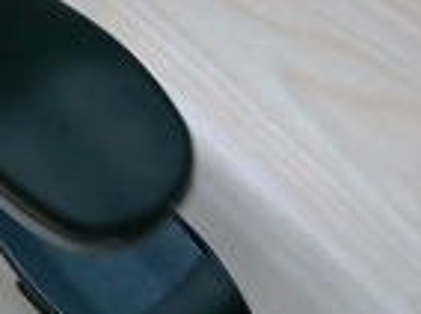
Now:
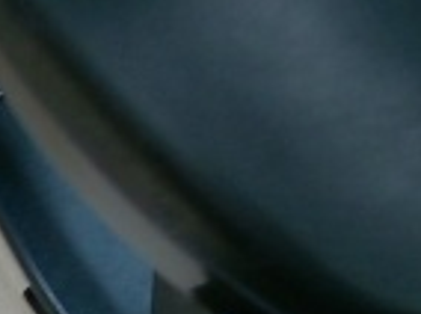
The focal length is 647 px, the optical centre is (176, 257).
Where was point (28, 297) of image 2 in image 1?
[19, 286]
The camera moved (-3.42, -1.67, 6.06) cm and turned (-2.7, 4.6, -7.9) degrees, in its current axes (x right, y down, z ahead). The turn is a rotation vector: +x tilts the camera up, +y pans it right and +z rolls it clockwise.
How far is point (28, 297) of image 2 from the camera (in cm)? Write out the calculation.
Match in image 1: (19, 286)
Lens distortion: small
Without the rotation = (19, 286) rotated by (2.7, -4.6, 7.9) degrees = (-37, 230)
Parallax in y = 230 − 297 = -67 px
Pixels from centre = 230 − 257 = -27 px
Depth = (focal length × move down − pixels from centre × move ahead) ÷ parallax = (647 × (-1.67) − (-27) × 6.06) ÷ (-67) = (-1080.49 − (-163.62)) ÷ (-67) = -916.87 ÷ (-67) = 13.7 cm
